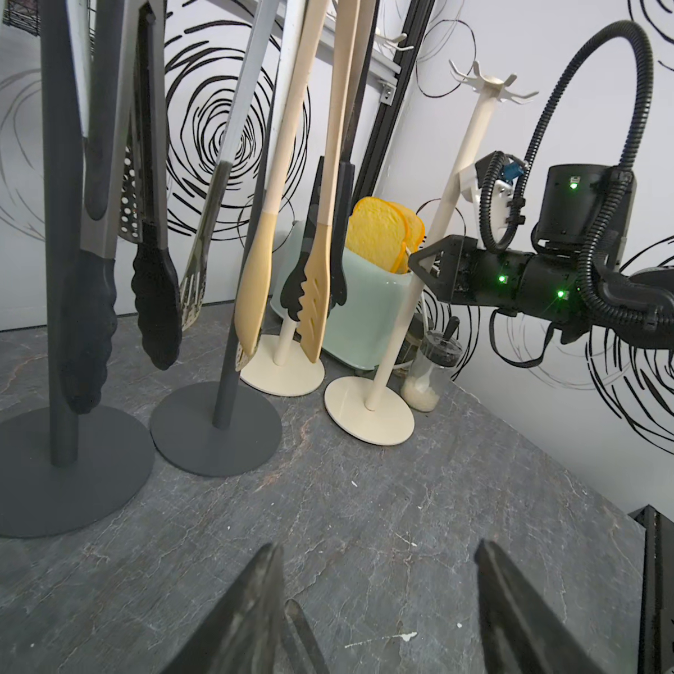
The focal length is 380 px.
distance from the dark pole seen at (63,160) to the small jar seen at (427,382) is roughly 488 millimeters
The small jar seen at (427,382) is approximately 62 millimeters in width.
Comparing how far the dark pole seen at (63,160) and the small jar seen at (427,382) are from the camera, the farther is the small jar.
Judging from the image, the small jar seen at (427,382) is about 137 millimeters long.
